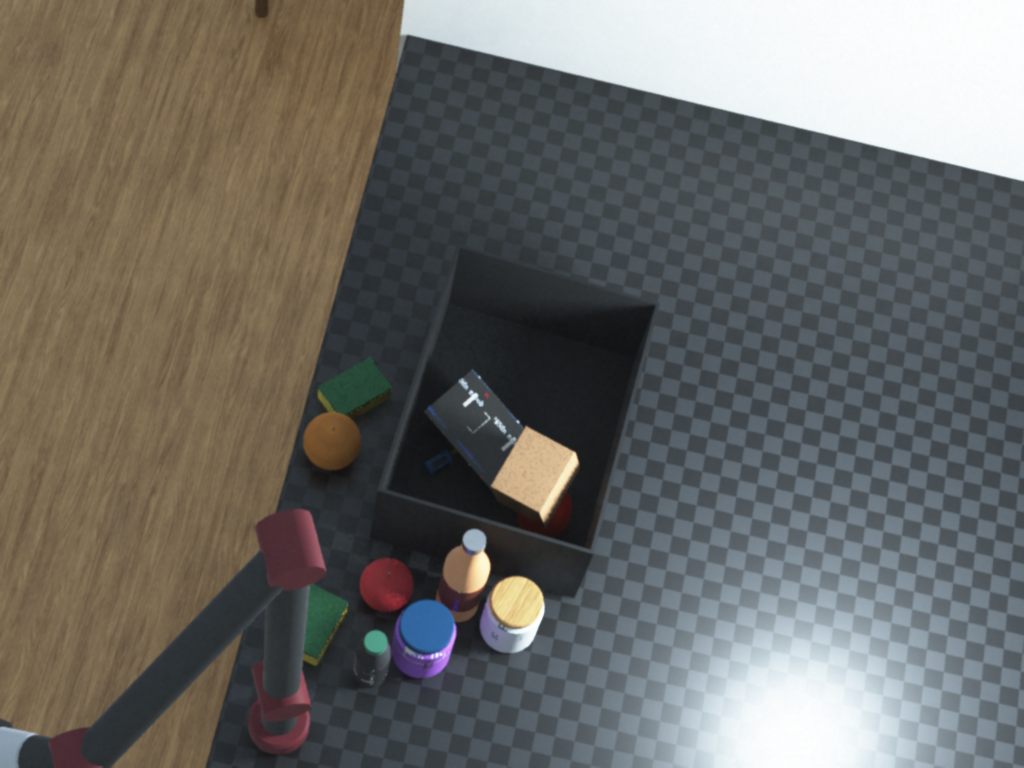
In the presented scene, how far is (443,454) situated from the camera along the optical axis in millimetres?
2893

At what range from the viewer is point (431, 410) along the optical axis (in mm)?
2857

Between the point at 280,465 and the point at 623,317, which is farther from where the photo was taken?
the point at 280,465

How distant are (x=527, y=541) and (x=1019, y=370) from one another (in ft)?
2.882

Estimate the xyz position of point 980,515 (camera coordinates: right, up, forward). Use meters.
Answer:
(0.689, -0.193, 2.985)

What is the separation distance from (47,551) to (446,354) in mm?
1132

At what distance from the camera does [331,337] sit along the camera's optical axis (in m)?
2.983

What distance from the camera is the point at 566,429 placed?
296.0 centimetres

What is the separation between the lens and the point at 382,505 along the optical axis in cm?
273.9

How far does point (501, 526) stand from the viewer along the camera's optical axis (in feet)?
8.855

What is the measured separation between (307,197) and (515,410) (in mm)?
1329

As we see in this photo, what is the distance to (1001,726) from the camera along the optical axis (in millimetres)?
2843

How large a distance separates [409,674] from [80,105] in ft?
6.159

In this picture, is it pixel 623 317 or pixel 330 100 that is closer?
pixel 623 317

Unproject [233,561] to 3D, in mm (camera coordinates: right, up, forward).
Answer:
(-519, -331, 3785)

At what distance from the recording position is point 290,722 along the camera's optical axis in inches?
103.97

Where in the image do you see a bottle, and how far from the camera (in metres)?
(464, 576), 2.675 metres
